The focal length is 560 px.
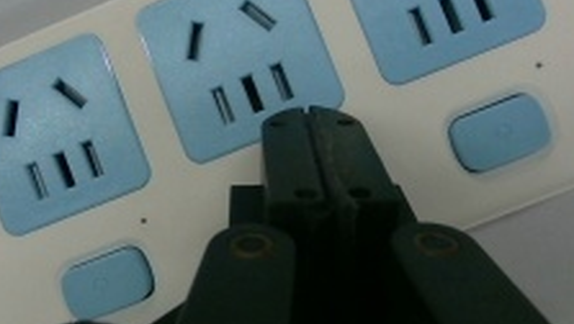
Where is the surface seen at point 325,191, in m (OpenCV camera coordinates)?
(0.005, 0.004, 0.078)

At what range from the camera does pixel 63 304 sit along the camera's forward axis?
0.116 m

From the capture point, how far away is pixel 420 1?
109mm

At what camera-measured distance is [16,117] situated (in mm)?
114

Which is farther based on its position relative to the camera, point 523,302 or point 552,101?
point 552,101

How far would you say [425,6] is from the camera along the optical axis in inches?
4.30

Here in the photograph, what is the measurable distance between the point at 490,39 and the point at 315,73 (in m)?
0.035

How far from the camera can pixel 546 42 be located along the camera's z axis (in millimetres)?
109

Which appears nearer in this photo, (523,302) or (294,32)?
(523,302)

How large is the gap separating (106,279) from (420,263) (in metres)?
0.070

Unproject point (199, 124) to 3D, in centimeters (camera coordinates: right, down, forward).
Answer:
(-1.8, -0.8, 11.2)

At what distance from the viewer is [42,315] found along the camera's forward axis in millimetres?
116

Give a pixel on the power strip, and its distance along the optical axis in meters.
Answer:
(232, 127), 0.112 meters

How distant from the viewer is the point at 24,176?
4.50 inches

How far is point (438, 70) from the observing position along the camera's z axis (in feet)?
0.361
